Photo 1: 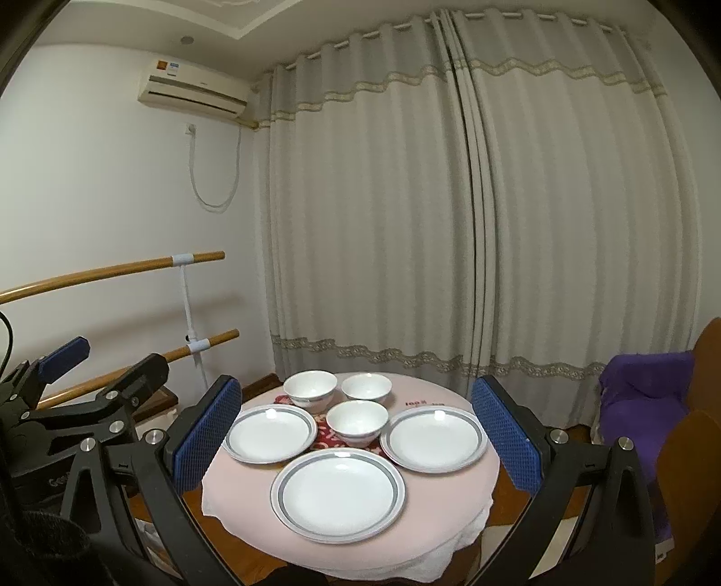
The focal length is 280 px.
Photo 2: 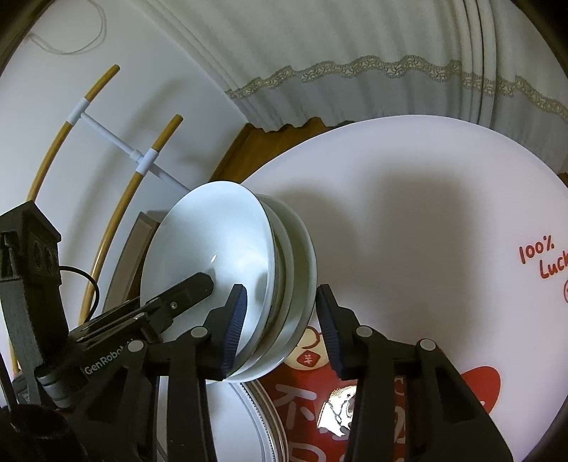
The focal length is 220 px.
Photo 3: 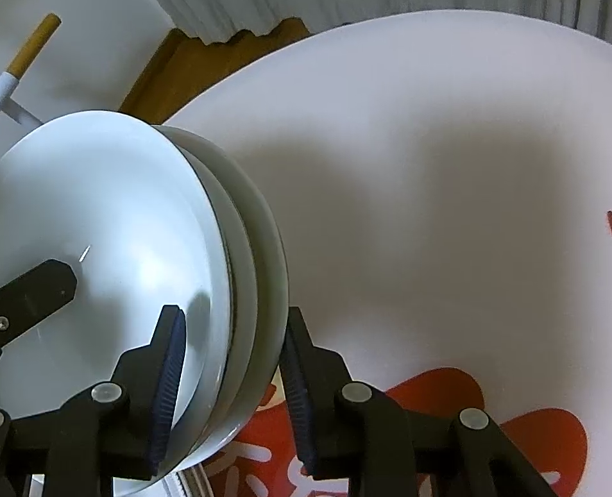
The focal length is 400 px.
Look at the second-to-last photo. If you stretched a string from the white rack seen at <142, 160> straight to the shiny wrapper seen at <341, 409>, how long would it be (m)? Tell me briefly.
About 1.12 m, straight-line.
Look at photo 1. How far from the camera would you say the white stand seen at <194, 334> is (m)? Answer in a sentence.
I'd say 1.36 m.
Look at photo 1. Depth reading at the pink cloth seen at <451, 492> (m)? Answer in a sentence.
It's 0.35 m away.
